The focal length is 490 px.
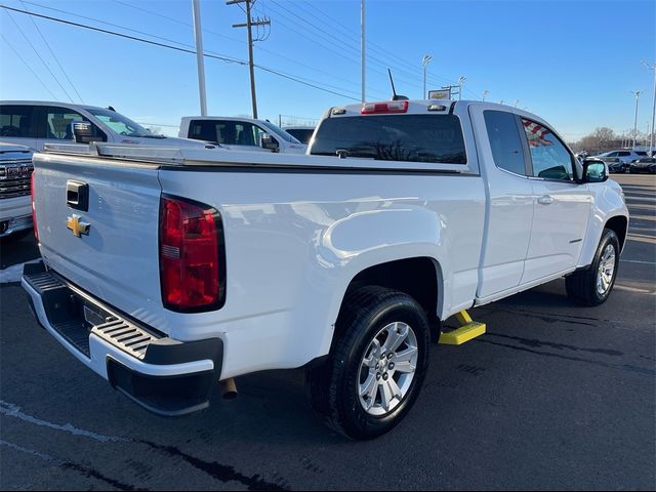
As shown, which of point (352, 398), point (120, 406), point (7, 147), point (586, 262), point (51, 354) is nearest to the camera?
point (352, 398)

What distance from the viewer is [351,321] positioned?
2.66 metres

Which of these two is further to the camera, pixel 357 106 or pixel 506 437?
pixel 357 106

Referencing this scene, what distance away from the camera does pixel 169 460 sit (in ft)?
8.68

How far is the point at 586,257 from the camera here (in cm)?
497

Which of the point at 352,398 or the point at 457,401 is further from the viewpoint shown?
the point at 457,401

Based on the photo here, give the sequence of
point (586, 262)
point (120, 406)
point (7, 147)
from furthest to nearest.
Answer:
point (7, 147) > point (586, 262) > point (120, 406)

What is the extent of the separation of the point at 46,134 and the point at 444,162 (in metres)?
7.96

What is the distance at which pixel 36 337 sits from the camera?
4.25 m

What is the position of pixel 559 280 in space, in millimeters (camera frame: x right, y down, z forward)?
(3074, 457, 6566)

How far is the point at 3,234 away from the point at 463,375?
5.52 metres

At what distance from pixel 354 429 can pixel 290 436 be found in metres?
0.42

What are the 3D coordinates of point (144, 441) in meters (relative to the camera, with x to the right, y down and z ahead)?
(-1.05, 1.12, 2.82)

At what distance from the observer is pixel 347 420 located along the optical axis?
8.74 ft

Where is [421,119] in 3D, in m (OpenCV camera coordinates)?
(0.75, -1.01, 3.92)

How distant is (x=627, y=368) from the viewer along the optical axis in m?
3.85

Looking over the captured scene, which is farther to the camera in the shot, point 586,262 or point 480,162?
point 586,262

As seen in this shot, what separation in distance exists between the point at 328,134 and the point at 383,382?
245 centimetres

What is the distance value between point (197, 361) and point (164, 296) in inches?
12.4

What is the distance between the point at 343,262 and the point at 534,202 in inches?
85.4

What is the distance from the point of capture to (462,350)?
4.20 metres

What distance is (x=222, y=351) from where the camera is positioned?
218cm

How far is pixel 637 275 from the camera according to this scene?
22.5 feet
